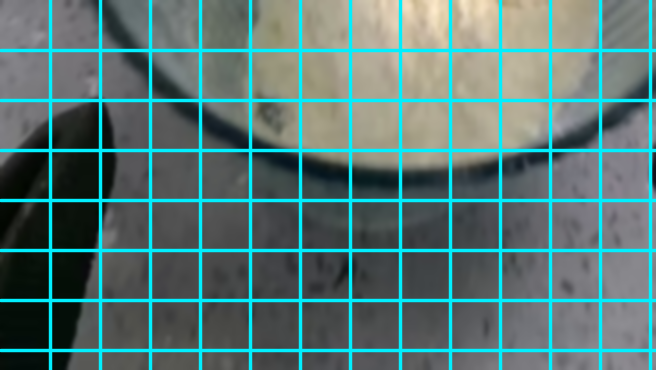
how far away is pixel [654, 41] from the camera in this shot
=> 3.7 inches, roughly.
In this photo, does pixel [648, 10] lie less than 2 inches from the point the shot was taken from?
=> no
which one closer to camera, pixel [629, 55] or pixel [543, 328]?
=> Pixel [629, 55].
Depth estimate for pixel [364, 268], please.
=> The depth is 7.4 inches.
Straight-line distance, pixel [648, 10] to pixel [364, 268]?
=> They're about 4.0 inches apart.
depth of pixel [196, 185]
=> Pixel [196, 185] sits about 7.5 inches away.
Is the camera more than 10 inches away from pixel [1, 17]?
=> no
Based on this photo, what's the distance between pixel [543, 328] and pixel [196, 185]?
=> It's about 3.7 inches.
